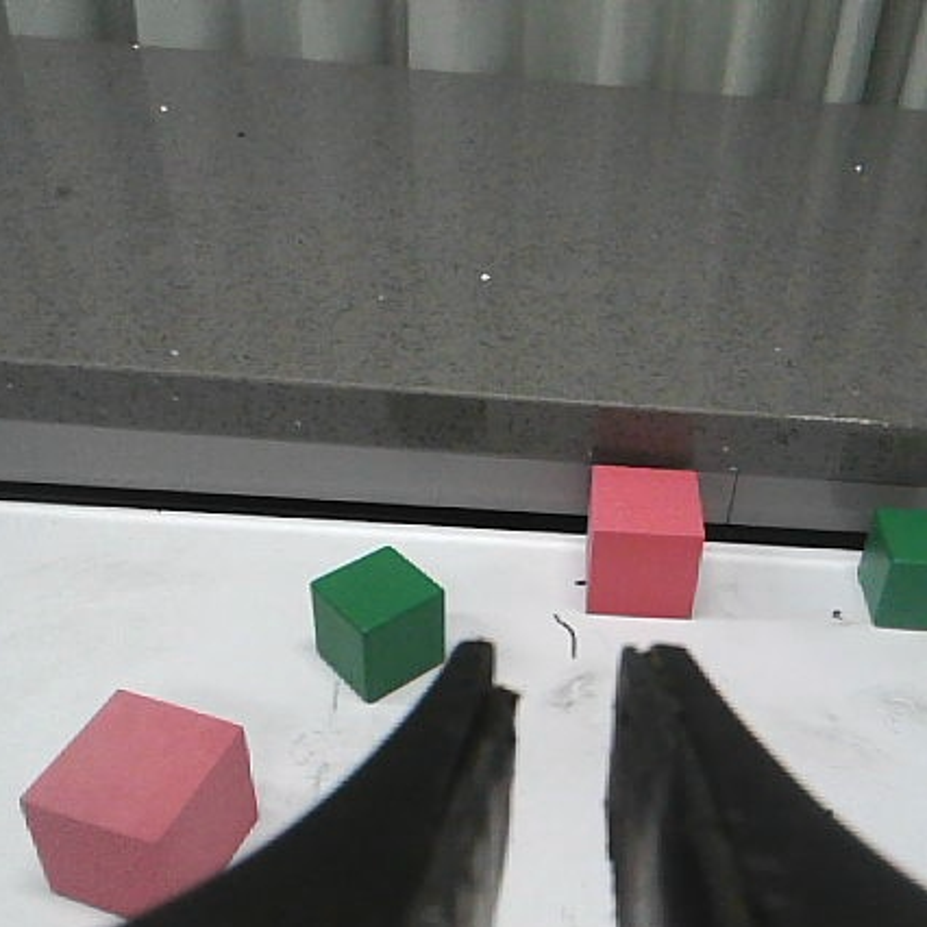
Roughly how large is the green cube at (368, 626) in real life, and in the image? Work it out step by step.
Physical size ≈ 7.2 cm
Edges: (320, 654), (439, 586)
Size in the image = √((439 − 320)² + (654 − 586)²) = 137 px
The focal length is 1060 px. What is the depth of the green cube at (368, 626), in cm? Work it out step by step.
Distance from the camera = focal length × physical size ÷ size in the image = 1060 × 7.2 ÷ 137 = 55.7 cm
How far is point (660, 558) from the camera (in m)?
0.566
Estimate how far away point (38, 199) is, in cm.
76.7
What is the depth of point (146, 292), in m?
0.662
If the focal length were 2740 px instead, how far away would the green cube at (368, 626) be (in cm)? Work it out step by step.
Distance from the camera = focal length × physical size ÷ size in the image = 2740 × 7.2 ÷ 137 = 144.0 cm
